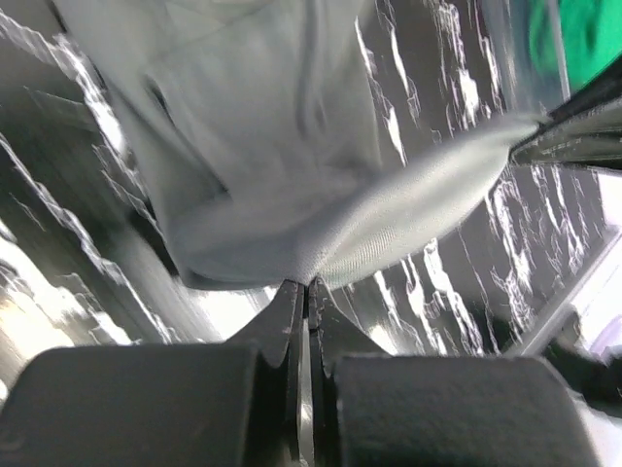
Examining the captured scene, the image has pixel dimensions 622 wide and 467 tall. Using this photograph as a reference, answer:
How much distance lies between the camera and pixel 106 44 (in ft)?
0.78

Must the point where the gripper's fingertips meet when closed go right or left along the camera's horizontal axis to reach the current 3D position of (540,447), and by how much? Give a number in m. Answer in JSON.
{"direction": "right", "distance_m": 0.020}

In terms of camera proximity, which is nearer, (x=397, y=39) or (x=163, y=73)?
(x=163, y=73)

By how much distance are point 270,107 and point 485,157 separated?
167 mm

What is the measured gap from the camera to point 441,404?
3.1 centimetres

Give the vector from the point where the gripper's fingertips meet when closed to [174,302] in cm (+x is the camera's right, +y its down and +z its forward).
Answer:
(-10.0, 2.9, 13.0)

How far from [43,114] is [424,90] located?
0.33 metres

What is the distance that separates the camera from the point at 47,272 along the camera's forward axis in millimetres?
236

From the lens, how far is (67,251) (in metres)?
0.24

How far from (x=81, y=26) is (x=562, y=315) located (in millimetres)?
702

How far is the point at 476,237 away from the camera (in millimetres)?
465

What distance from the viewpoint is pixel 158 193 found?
0.865 feet

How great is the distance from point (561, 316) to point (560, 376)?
9.9 cm

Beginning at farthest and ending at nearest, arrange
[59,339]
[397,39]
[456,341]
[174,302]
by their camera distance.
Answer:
[456,341]
[397,39]
[174,302]
[59,339]

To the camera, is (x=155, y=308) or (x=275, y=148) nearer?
(x=155, y=308)

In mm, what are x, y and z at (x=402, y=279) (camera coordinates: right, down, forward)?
(96, 46, 405)

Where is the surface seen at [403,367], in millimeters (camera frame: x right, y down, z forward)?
(8, 12, 33)

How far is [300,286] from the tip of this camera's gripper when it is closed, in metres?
0.02

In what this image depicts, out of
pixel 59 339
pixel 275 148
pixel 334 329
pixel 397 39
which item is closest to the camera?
pixel 334 329

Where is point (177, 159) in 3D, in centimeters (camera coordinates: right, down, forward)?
(-9.6, -5.5, 26.8)

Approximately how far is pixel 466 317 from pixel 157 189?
391 mm

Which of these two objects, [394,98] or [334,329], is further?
[394,98]

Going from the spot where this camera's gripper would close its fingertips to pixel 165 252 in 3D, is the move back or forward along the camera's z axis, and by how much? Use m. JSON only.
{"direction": "forward", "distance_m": 0.123}

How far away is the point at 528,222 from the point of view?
0.52 m

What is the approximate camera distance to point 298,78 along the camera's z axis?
31.1 cm

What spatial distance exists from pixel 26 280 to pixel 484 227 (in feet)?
1.51

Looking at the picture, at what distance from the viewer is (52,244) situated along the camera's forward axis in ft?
0.77
